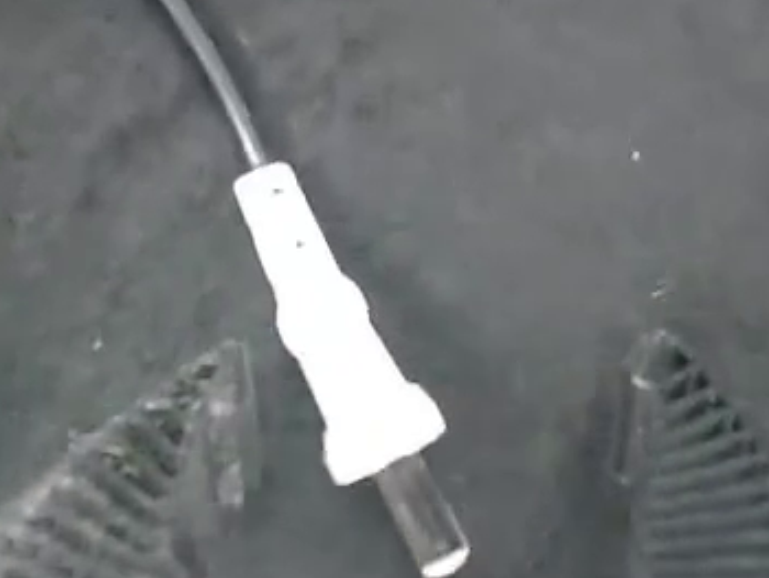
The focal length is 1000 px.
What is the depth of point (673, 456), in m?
0.10
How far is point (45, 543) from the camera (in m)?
0.09
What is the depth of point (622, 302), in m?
0.14
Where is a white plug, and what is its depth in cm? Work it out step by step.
Position in the image: (381, 416)
Edge pixels: (250, 172), (394, 461)
Apparent size = √((394 − 250)² + (461 − 172)²) = 323 px
True size ≈ 4.1 cm
Depth = focal length × true size / apparent size = 1000 × 4.1 / 323 = 12.7 cm
